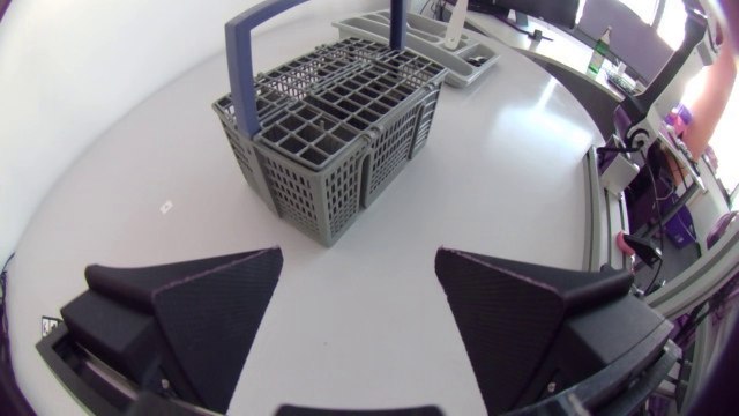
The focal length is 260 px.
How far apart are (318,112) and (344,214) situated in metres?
0.10

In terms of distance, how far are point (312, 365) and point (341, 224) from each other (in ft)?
0.45

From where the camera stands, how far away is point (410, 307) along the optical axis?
22.5 centimetres

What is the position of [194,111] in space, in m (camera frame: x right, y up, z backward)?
(-0.307, 0.144, -0.406)

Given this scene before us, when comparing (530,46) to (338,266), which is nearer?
(338,266)

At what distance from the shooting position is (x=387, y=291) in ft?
0.77

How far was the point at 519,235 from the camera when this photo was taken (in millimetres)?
275

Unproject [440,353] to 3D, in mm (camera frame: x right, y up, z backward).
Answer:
(75, -150, -197)

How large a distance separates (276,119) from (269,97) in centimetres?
4.0

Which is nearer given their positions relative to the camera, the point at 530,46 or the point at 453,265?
the point at 453,265

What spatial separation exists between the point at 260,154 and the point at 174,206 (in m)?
0.19

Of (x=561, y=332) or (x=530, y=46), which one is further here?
(x=530, y=46)

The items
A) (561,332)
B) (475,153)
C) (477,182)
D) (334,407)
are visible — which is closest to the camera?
(561,332)

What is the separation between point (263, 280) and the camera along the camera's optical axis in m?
0.09

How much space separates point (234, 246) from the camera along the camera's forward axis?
10.03 inches

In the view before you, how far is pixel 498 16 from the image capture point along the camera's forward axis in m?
1.08

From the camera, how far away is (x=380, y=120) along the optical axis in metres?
0.20

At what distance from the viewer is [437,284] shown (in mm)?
239

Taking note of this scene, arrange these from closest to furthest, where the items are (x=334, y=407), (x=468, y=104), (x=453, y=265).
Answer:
(x=453, y=265) → (x=334, y=407) → (x=468, y=104)

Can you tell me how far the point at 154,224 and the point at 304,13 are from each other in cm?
82.3

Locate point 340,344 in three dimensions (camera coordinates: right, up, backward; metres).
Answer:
(-0.016, -0.138, -0.202)

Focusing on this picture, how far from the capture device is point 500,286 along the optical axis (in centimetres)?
6.2

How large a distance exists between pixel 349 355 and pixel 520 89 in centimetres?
63.7
